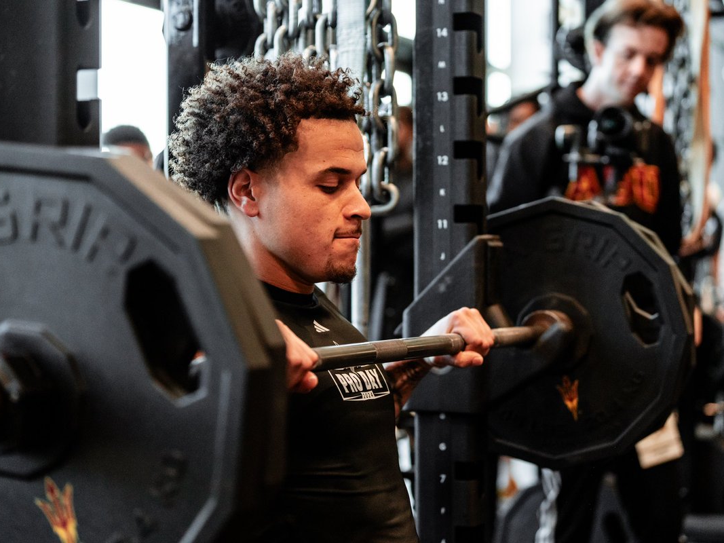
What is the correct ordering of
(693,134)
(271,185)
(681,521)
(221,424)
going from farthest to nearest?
(693,134) > (681,521) > (271,185) > (221,424)

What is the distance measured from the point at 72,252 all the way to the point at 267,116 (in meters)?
0.57

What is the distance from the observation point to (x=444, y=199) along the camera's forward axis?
67.3 inches

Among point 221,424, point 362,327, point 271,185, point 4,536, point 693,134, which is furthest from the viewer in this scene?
point 693,134

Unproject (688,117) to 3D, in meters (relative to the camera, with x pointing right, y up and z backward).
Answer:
(1.21, 0.57, -3.64)

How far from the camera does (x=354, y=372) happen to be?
1.26 meters

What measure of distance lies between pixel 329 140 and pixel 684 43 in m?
2.99

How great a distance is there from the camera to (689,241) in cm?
317

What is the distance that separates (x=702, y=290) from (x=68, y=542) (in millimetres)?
4719

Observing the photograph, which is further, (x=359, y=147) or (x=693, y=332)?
(x=693, y=332)

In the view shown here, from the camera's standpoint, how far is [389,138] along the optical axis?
5.43 ft

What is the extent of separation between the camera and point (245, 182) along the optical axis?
4.09 feet

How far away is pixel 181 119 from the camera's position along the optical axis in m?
1.34

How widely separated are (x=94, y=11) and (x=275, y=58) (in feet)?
1.24

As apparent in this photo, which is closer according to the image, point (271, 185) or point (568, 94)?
point (271, 185)

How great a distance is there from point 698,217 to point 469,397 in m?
1.76

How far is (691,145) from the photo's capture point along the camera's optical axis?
10.8ft

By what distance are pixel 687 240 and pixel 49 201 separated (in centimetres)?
281

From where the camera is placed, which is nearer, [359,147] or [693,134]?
[359,147]

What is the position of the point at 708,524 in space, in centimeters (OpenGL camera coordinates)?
(122, -89, -347)

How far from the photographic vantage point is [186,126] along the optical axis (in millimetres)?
1317

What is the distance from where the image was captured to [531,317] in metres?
1.82

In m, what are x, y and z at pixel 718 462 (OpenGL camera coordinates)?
(1.36, -0.73, -3.76)
